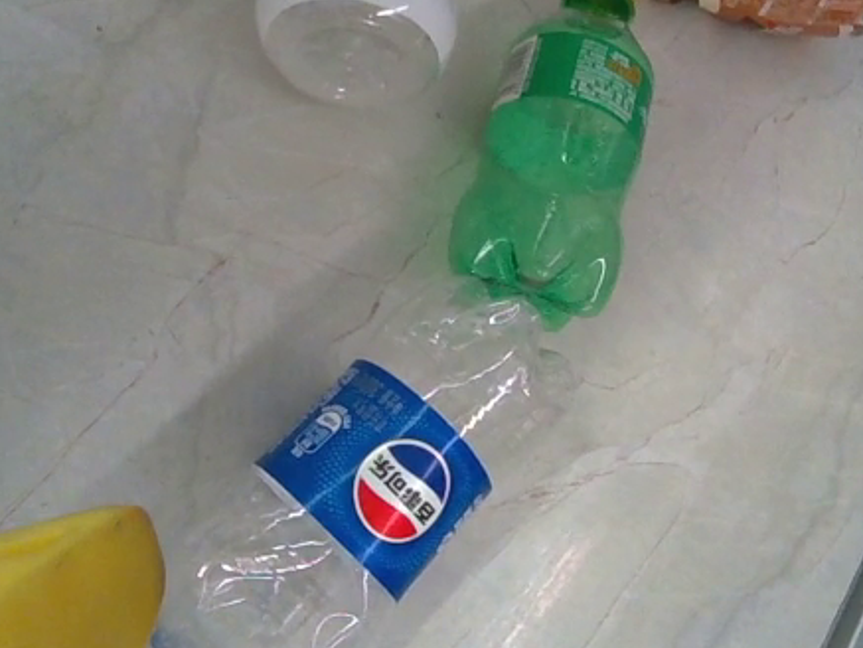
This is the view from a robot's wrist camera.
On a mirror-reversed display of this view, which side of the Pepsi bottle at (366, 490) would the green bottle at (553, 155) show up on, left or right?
Left.
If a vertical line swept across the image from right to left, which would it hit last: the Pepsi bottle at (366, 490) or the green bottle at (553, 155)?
The Pepsi bottle.
